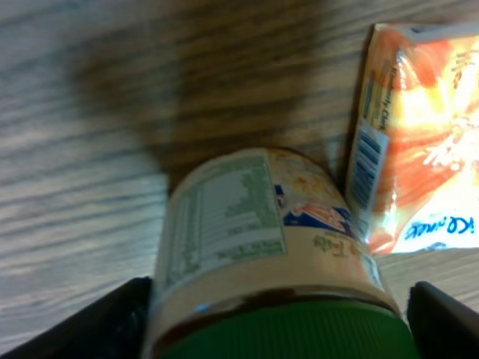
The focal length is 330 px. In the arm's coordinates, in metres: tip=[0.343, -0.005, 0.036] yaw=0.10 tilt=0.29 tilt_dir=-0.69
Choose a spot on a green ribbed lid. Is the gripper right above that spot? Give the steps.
Green ribbed lid: at (333, 329)
Where the gripper would land: (261, 205)
Gap right in the picture: about 0.005 m
Gap up in the picture: about 0.024 m, ignoring height (the point only appears below the landing spot because of the viewpoint)
Picture right, in the arm's axes = (cos(yaw), sin(yaw)) = (cos(0.10), sin(0.10)) = (0.995, 0.100)
Picture up, in the arm's axes = (-sin(yaw), cos(yaw)) = (-0.100, 0.995)
Move = gap right * picture right + gap up * picture up = 0.005 * (0.995, 0.100) + 0.024 * (-0.100, 0.995) = (0.003, 0.024) m
New position = tip + move = (0.343, -0.005) + (0.003, 0.024) = (0.346, 0.019) m
Distance to move = sqrt(0.003^2 + 0.024^2) = 0.024 m
Lined up (within 0.02 m)? 0.024 >= 0.02, so no
